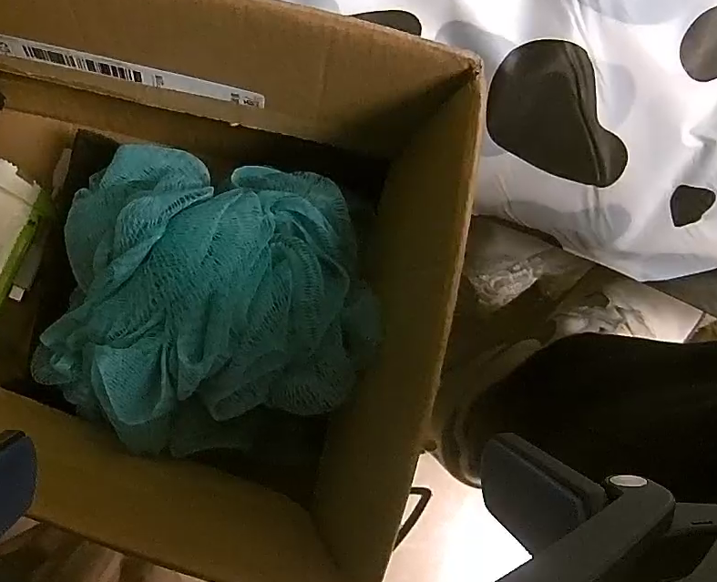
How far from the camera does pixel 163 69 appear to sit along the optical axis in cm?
23.4

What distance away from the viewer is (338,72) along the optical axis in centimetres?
21.7

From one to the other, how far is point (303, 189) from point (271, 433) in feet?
0.29

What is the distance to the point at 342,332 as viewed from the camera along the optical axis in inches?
8.88

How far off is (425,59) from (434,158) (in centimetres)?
3.4

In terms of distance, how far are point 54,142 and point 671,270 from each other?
332 millimetres

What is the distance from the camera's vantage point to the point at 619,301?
1.585ft

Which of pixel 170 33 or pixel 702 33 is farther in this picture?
pixel 702 33

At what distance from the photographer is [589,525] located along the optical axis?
81 mm

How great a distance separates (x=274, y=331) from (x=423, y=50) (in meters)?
0.10

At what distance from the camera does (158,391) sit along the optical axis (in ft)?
0.68

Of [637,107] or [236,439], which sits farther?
[637,107]

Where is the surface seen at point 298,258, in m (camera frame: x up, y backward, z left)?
(0.011, -0.224, 0.020)

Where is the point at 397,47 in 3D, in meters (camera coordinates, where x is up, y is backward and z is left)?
(0.073, -0.197, -0.013)

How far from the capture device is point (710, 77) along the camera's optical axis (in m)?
0.25

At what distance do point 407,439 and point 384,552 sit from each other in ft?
0.10

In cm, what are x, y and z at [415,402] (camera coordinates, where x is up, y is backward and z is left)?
(-3.1, -18.7, -1.6)

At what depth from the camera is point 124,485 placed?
20.7 cm

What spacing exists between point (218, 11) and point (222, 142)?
105 mm

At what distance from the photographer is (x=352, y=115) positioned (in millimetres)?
243

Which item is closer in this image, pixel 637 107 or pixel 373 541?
pixel 373 541

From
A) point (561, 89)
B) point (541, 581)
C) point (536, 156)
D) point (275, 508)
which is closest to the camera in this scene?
point (541, 581)

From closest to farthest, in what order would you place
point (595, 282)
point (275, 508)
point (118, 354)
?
point (118, 354) → point (275, 508) → point (595, 282)
